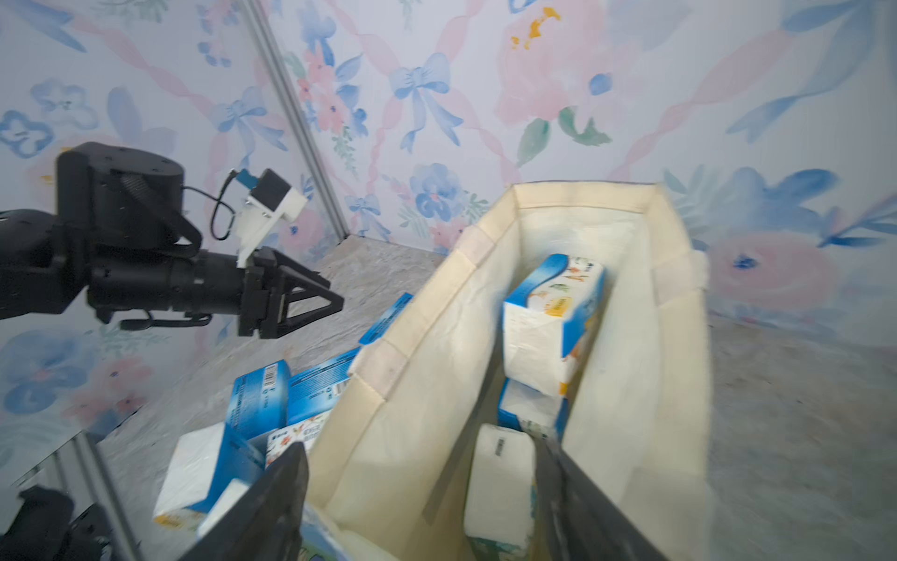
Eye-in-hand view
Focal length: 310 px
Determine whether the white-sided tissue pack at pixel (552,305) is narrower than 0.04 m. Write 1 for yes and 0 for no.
0
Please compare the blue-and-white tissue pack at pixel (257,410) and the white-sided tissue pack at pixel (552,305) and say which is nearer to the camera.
white-sided tissue pack
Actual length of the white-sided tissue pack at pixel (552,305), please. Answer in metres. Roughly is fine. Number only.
0.15
